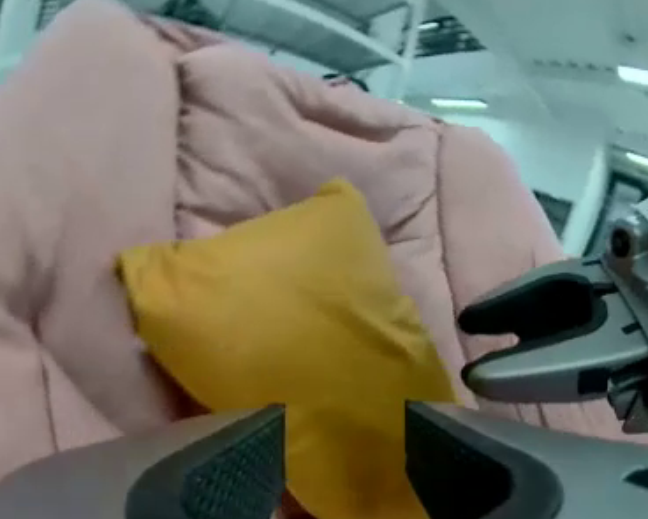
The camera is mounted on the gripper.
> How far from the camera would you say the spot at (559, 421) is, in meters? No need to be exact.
0.21 m
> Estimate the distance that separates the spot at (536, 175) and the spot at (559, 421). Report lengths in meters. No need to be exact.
4.85 m
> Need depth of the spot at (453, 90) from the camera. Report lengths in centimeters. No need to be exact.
420 cm
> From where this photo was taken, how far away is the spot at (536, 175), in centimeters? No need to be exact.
349 cm
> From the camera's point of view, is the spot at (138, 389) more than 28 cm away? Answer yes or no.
No
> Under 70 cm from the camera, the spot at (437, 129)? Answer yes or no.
Yes
